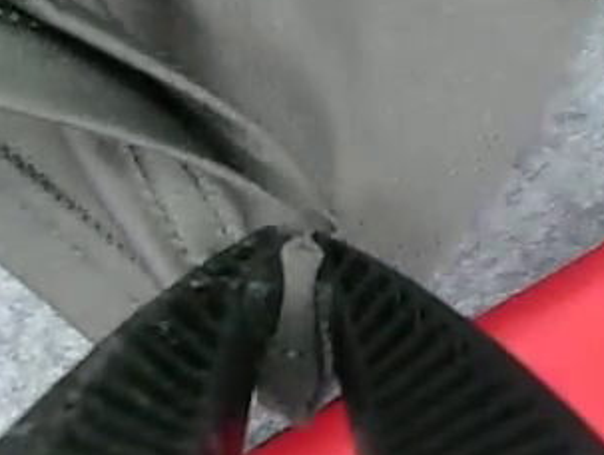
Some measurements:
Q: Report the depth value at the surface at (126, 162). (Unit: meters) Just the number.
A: 0.158
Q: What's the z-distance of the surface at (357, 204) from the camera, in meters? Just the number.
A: 0.170
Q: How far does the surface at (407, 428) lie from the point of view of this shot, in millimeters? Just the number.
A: 96
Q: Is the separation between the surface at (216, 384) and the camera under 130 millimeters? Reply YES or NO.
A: YES
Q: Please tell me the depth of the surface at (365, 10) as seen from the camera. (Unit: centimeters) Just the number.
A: 15.5
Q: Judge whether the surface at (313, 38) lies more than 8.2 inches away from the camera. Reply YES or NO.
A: NO
